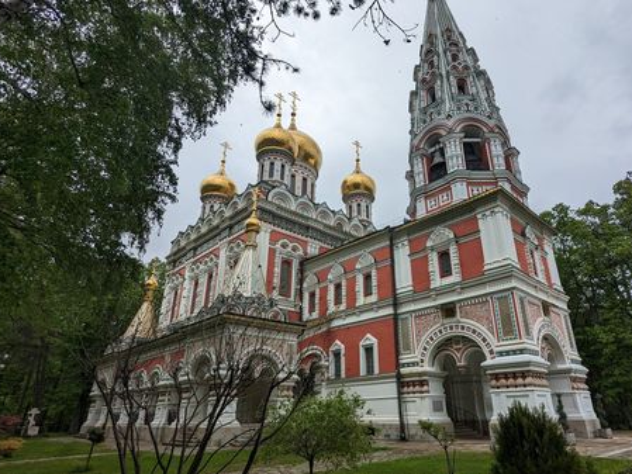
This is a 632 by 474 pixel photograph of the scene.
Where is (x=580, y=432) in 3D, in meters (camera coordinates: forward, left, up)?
(12.91, -8.39, -6.21)

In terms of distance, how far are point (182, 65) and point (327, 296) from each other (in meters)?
13.3

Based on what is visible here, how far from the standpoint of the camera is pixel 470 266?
47.4ft

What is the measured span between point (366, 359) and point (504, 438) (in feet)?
41.0

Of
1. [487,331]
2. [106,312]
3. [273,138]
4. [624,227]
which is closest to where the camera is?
[106,312]

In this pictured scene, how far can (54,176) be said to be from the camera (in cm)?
654

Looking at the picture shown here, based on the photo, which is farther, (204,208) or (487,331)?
(204,208)

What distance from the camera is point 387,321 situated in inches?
640

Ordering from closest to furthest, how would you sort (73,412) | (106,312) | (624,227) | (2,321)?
1. (106,312)
2. (2,321)
3. (624,227)
4. (73,412)

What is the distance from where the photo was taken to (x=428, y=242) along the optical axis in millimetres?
15984

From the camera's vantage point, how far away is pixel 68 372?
2879 centimetres

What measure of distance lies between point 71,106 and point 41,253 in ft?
9.08

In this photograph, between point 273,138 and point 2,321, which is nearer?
point 2,321

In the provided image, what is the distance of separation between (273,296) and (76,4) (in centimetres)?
1468

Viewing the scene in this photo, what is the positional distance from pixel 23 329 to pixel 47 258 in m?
14.9

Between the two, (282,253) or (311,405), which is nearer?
(311,405)

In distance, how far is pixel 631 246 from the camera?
1747 centimetres

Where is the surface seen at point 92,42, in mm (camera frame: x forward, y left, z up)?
(7163, 3515, 3078)

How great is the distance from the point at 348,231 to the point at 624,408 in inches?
643

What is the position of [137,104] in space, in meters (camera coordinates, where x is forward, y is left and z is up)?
(7.60, 3.00, 2.25)

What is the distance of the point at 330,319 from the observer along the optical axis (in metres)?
18.4

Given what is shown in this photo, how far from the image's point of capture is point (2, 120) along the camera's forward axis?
6.29 metres

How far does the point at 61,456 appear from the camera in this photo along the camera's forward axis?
1489 cm
